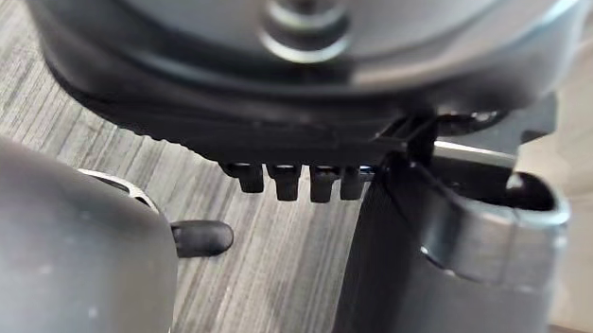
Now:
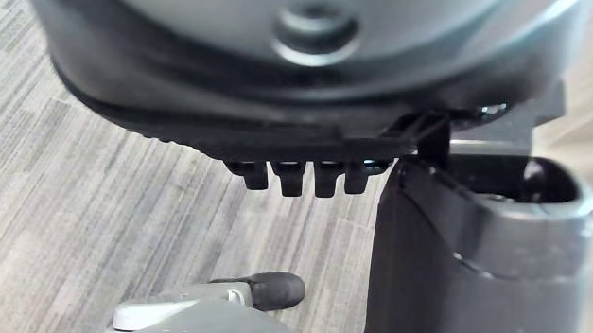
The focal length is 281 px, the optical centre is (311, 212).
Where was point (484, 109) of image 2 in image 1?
moved
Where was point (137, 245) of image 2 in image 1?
hidden
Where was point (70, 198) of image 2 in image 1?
out of view
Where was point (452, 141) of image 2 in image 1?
moved
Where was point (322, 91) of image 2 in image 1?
moved
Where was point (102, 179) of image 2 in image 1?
[3, 117]
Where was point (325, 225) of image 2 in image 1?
hidden
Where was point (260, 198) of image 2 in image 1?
hidden
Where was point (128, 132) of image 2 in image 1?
[31, 65]
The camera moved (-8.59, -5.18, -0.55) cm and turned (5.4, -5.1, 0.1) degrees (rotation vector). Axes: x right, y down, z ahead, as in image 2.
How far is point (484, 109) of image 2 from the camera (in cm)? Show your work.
Same point in image 1: it moved, so can't triangulate
Depth by eye ≈ 5.3 cm
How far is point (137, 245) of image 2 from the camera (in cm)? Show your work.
Same point in image 1: hidden, so can't triangulate
Depth by eye ≈ 51.5 cm
